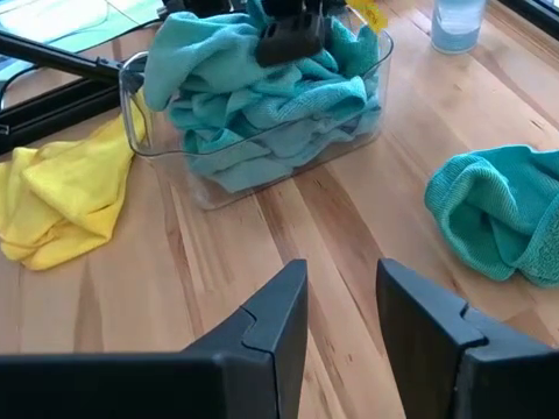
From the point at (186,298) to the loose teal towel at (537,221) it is 12.2 in.
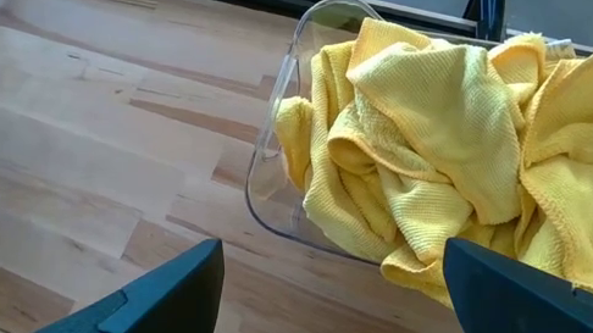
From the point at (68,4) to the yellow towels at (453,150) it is 17.5 in.
